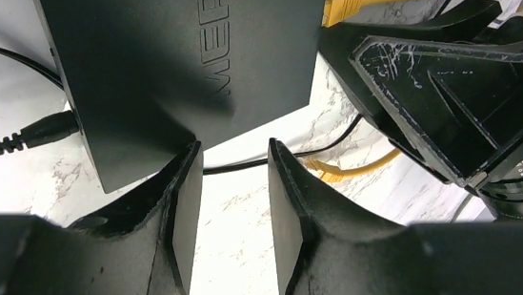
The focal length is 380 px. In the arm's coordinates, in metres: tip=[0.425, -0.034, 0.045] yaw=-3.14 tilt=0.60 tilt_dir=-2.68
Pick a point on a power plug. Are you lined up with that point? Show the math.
Power plug: pixel (31, 136)
Spot straight below the gripper: (223, 135)
Gap right in the picture: about -0.065 m
Gap up in the picture: about 0.023 m
Picture right, in the arm's axes = (cos(yaw), sin(yaw)) = (cos(-3.14), sin(-3.14)) = (-1.000, -0.002)
Picture up, in the arm's axes = (-sin(yaw), cos(yaw)) = (0.002, -1.000)
Move = gap right * picture right + gap up * picture up = -0.065 * (-1.000, -0.002) + 0.023 * (0.002, -1.000) = (0.065, -0.023) m
New position = tip + move = (0.425, -0.034) + (0.065, -0.023) = (0.490, -0.057) m
Length of the move = sqrt(0.065^2 + (-0.023)^2) = 0.069 m
Lined up (within 0.02 m)? 0.069 >= 0.02, so no
